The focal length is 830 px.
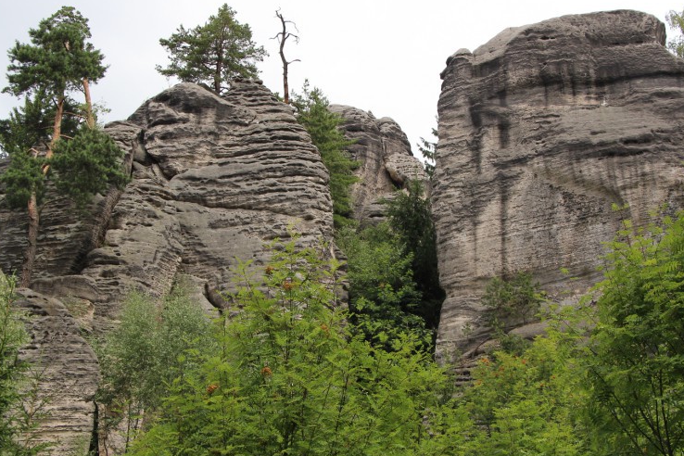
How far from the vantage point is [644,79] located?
108ft

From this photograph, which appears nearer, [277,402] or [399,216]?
[277,402]

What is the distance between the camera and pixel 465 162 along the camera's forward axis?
3362cm

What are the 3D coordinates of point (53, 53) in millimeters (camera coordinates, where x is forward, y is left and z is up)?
(33936, 11840, 7164)

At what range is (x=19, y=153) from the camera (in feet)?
103

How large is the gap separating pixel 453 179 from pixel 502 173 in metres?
2.07

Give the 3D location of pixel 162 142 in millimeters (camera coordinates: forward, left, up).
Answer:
(37144, 8037, 3842)

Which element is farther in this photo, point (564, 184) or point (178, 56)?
point (178, 56)

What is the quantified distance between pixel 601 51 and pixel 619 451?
2729 cm

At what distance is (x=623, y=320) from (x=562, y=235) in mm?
20940

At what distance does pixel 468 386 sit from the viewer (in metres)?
23.3

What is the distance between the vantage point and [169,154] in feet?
120

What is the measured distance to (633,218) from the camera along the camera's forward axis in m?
29.5

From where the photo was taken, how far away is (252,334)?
36.6 ft

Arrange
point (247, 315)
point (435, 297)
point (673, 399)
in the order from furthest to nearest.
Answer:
1. point (435, 297)
2. point (247, 315)
3. point (673, 399)

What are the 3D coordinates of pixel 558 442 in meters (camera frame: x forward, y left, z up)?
(12.46, -3.23, -3.20)

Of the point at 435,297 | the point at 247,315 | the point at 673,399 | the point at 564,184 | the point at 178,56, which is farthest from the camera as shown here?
the point at 178,56

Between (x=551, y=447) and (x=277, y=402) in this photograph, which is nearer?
(x=277, y=402)

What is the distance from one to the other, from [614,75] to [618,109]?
176 cm

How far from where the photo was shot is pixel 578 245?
2991cm

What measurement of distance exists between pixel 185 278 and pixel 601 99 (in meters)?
17.9

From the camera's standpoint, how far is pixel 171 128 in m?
37.4

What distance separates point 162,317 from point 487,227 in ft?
41.6
